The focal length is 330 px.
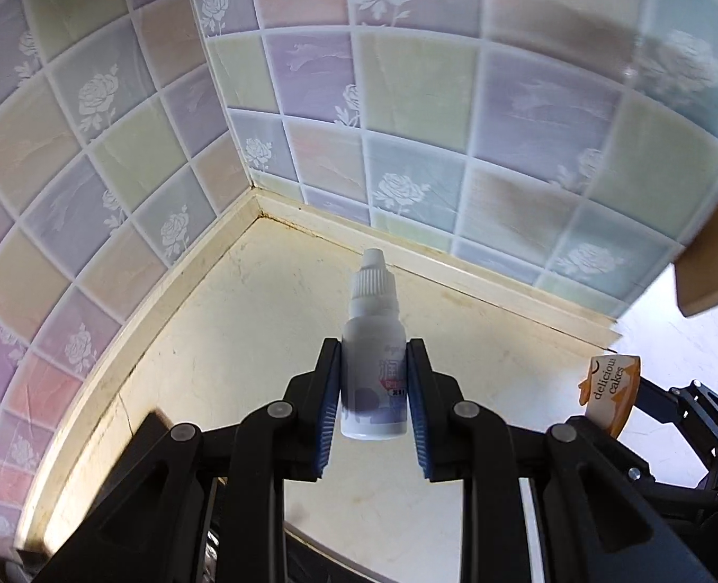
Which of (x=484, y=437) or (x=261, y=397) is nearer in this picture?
(x=484, y=437)

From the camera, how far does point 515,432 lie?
0.233ft

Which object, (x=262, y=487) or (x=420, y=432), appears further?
(x=420, y=432)

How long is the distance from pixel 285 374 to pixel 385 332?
10.81 inches

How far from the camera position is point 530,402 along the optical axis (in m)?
0.314

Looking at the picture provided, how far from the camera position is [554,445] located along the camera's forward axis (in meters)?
0.061

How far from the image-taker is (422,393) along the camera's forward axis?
3.47 inches

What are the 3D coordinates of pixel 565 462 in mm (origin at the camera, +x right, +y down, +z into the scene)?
(46, 40, 55)

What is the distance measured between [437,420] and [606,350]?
0.393m

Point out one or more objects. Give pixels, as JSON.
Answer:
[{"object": "tabletop", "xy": [257, 330]}]

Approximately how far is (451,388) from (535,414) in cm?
29.7

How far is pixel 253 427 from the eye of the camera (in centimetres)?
7.3

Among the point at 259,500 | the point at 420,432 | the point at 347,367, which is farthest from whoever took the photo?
the point at 347,367

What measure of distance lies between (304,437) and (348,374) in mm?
42

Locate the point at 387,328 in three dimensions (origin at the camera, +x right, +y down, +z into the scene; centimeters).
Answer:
(1.1, 1.4, 11.9)

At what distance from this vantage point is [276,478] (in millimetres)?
60

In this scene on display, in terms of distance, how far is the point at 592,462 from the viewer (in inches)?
2.05

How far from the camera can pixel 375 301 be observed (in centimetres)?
12.5
